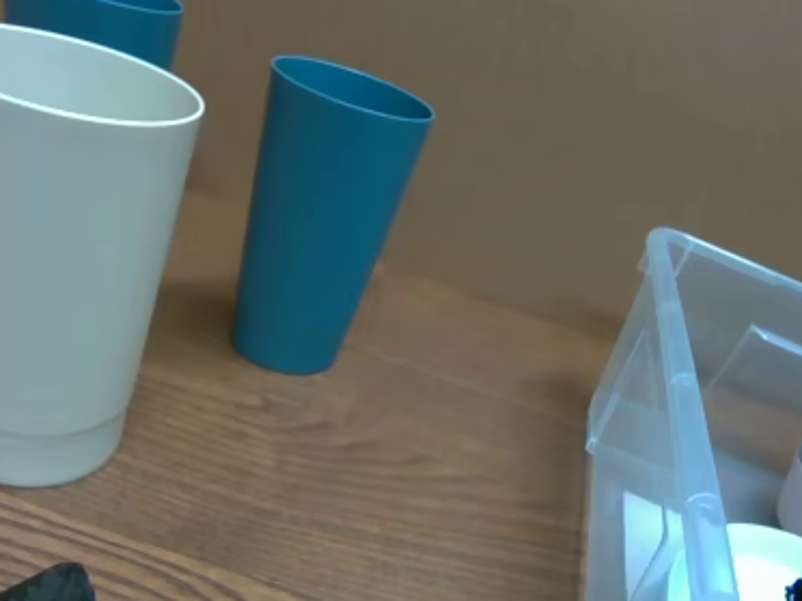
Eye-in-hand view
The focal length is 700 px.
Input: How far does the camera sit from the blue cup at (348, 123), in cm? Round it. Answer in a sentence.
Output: The camera sees the blue cup at (348, 123) at a depth of 34 cm.
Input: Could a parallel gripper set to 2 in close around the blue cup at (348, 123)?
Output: no
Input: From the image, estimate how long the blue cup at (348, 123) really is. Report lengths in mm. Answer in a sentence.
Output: In real life, the blue cup at (348, 123) is about 180 mm long.
